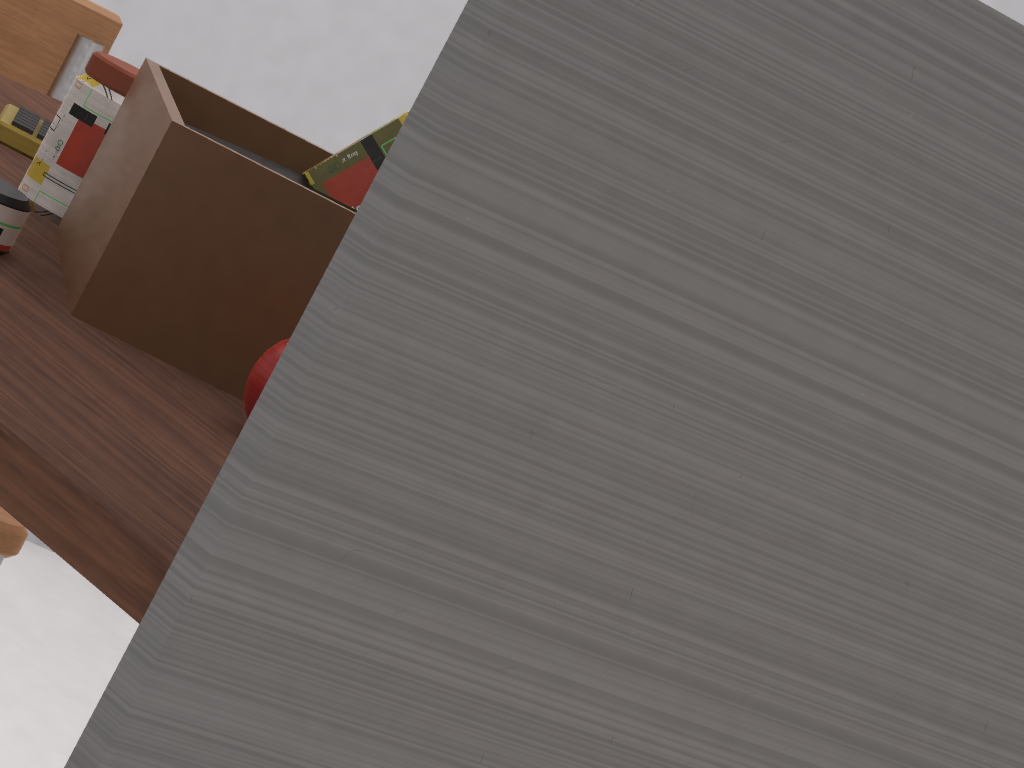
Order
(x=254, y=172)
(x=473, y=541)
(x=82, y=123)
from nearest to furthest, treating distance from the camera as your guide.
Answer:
(x=473, y=541), (x=254, y=172), (x=82, y=123)

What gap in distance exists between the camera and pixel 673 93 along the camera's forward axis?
6.153 ft

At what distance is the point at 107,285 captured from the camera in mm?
2380

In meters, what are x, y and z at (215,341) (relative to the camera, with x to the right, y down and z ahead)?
(-0.162, -0.023, 2.394)

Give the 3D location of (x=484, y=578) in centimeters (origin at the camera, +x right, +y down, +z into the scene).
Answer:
(-1.2, 8.6, 192.5)

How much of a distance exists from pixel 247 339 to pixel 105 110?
0.344m

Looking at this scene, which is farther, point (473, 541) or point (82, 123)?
point (82, 123)

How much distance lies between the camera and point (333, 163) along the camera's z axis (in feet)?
8.502

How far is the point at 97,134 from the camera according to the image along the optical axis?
8.831 ft

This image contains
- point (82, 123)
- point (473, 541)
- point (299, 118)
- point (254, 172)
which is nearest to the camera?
point (473, 541)

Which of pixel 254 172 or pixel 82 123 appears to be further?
pixel 82 123

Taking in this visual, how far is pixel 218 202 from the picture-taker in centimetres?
238.0

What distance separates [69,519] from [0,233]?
0.544 metres

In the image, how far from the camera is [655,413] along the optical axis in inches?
76.61

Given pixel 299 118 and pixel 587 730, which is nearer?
pixel 587 730

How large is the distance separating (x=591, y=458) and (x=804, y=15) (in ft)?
0.710

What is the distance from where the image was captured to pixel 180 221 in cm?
237.9

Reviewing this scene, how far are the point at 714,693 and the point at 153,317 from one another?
0.486 m

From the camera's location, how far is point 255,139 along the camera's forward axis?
105.11 inches

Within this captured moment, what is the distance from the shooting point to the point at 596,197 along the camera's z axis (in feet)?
6.147

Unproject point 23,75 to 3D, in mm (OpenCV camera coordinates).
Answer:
(-440, -278, 3942)

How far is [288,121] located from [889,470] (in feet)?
13.100

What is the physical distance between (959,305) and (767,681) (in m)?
0.199
